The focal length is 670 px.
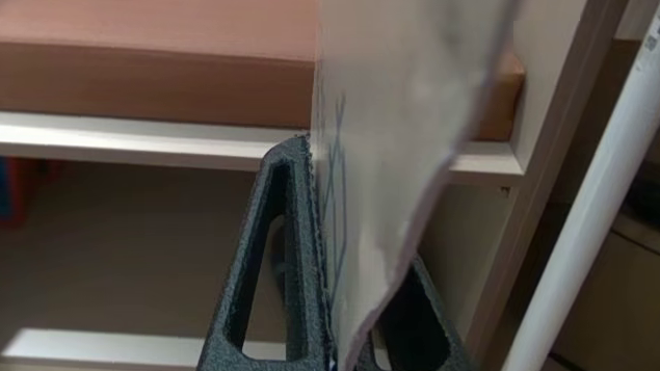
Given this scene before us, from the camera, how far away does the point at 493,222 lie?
798mm

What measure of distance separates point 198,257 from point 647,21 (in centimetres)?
69.5

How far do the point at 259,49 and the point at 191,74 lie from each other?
75 millimetres

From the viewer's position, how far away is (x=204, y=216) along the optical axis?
3.675ft

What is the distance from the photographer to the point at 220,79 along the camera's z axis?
0.700 metres

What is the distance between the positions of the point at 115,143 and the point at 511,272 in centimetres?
47.5

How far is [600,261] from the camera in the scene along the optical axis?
3.169 ft

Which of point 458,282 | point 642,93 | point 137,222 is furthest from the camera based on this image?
point 137,222

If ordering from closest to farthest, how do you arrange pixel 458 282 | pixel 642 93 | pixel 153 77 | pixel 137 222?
pixel 642 93 → pixel 153 77 → pixel 458 282 → pixel 137 222

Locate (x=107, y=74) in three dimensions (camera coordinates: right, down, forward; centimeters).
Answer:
(-23.6, -11.8, 68.7)

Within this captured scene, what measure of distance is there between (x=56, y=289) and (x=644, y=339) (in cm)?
84.7

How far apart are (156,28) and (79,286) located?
1.546ft

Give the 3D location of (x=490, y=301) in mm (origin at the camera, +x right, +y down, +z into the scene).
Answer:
(190, 141, 835)

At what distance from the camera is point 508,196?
0.754 meters

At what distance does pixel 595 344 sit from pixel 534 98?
485 millimetres

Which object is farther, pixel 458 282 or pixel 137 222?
pixel 137 222

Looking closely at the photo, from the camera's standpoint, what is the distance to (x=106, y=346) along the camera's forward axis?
910 mm

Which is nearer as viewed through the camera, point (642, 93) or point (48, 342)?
point (642, 93)

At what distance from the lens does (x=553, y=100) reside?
681mm

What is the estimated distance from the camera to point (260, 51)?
69.4 centimetres

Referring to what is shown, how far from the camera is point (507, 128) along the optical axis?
76.1 centimetres

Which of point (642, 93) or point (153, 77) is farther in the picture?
point (153, 77)

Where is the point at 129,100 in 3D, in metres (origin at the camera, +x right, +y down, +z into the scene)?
(-0.217, -0.092, 0.705)
